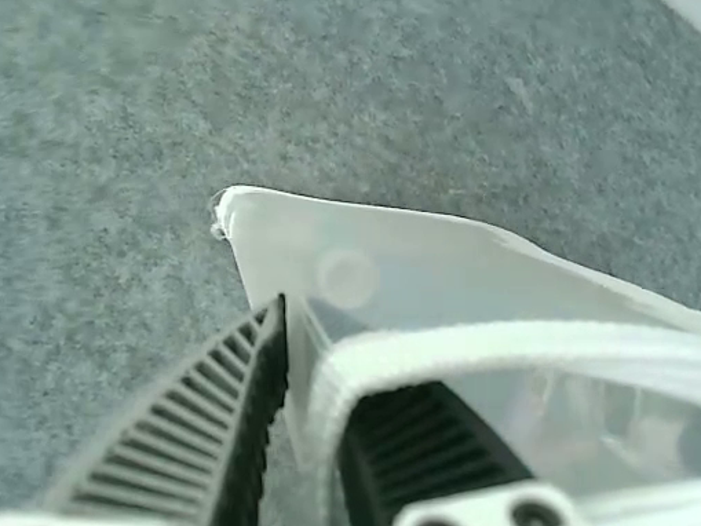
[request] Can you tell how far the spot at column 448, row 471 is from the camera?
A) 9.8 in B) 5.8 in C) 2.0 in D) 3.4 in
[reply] D) 3.4 in
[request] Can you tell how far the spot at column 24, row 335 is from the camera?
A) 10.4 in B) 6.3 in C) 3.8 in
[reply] A) 10.4 in
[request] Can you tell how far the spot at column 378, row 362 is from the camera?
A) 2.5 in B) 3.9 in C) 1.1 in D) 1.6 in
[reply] B) 3.9 in
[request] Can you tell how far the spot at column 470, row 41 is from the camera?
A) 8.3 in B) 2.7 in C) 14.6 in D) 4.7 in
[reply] C) 14.6 in
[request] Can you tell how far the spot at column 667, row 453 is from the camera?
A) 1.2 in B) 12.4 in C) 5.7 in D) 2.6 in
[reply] B) 12.4 in
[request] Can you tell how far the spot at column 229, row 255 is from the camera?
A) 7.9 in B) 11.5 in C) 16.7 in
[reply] B) 11.5 in
